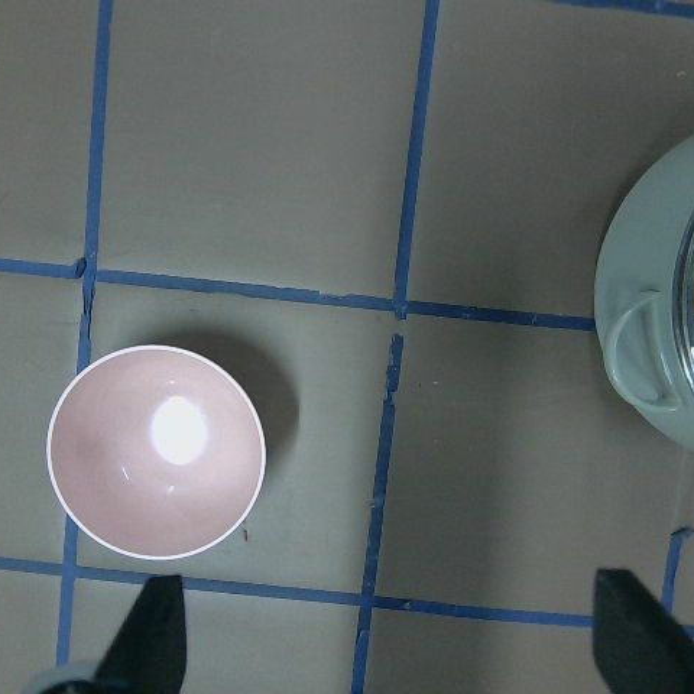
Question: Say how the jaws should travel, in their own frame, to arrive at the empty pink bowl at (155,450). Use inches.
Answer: Left by 6.0 in, down by 2.4 in, forward by 13.9 in

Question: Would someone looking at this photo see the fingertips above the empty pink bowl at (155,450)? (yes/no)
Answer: No

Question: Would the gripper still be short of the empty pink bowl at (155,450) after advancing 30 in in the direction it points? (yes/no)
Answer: No

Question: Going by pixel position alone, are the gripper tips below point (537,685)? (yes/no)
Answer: No

